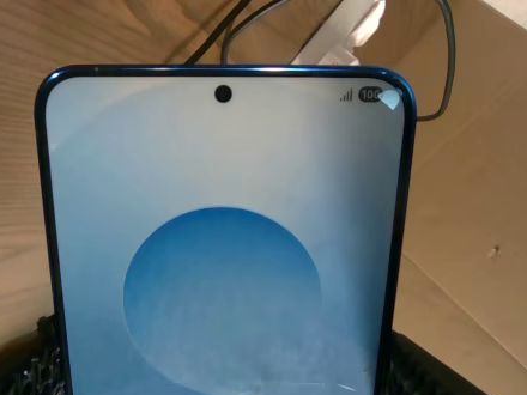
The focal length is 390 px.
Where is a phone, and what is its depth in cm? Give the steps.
Pixel: (224, 169)
Edges: (49, 248), (400, 248)
Apparent span = 400 - 49 = 351 px
Actual span: about 7.4 cm
Depth = focal length * actual span / apparent span = 390 * 7.4 / 351 = 8.2 cm
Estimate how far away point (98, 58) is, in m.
0.203
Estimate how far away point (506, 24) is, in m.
0.676
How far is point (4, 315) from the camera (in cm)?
35.0
